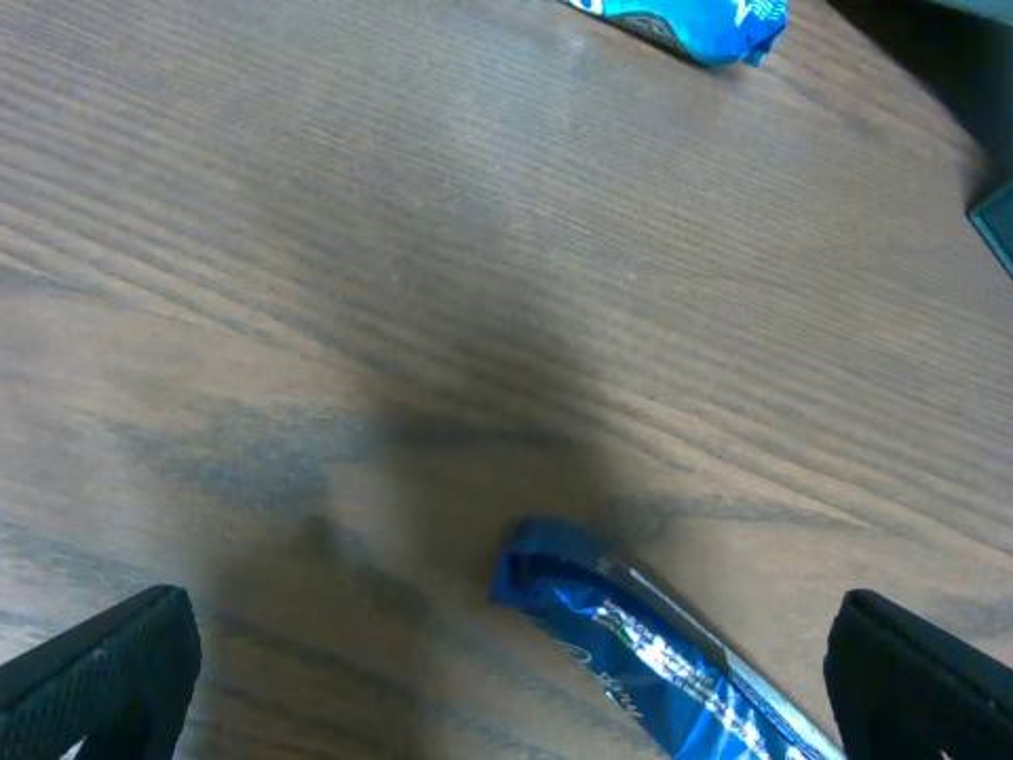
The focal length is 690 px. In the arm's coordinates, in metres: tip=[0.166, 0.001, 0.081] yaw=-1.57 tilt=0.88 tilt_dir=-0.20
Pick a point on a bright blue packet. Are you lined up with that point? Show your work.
Bright blue packet: at (724, 32)
Where the gripper would land if lowered vertically: (414, 644)
Gap right in the image ≈ 0.106 m
Gap up in the image ≈ 0.230 m
Image right, in the arm's axes = (cos(yaw), sin(yaw)) = (cos(-1.57), sin(-1.57)) = (0.001, -1.000)
Image up, in the arm's axes = (-sin(yaw), cos(yaw)) = (1.000, 0.001)
Move = gap right × image right + gap up × image up = 0.106 × (0.001, -1.000) + 0.230 × (1.000, 0.001) = (0.230, -0.106) m
New position = tip + move = (0.166, 0.001) + (0.230, -0.106) = (0.396, -0.105) m
Length of the move = √(0.230² + (-0.106)²) = 0.253 m
Lined up (within 0.02 m)? 0.253 ≥ 0.02, so no
